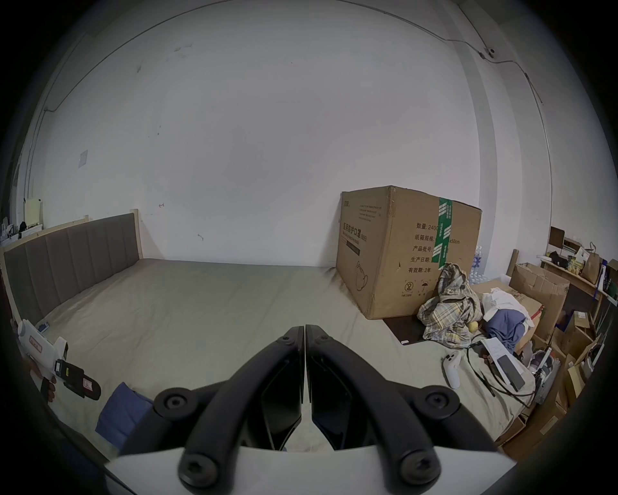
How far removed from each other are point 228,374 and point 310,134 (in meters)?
1.226

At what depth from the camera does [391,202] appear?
546mm

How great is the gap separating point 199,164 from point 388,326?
136.1 cm

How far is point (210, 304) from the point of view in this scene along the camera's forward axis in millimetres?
651

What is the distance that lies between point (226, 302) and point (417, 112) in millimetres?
1748

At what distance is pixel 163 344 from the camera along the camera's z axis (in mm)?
388

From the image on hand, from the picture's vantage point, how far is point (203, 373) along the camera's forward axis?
0.343 metres

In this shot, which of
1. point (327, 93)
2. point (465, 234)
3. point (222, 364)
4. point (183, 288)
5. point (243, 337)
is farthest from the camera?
point (327, 93)

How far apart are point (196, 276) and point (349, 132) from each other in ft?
4.163

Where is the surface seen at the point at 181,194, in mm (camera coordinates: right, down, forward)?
(-862, -361, 1012)

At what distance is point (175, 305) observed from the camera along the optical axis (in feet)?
1.948

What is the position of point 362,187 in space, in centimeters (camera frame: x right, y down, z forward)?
(34.9, -39.6, 111.4)

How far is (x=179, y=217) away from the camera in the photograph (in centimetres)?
104.8

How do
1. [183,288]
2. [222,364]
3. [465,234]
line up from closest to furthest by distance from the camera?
[222,364], [465,234], [183,288]

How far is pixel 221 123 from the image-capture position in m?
0.921

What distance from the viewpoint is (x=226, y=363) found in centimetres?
39.2

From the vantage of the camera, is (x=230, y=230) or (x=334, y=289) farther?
(x=230, y=230)

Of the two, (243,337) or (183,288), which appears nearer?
(243,337)

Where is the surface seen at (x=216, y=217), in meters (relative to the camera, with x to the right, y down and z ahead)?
(-0.600, -0.201, 1.079)

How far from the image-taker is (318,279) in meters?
0.992

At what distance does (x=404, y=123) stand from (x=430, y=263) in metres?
1.062

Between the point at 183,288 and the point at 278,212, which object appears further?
the point at 278,212

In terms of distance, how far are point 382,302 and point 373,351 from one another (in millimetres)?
210
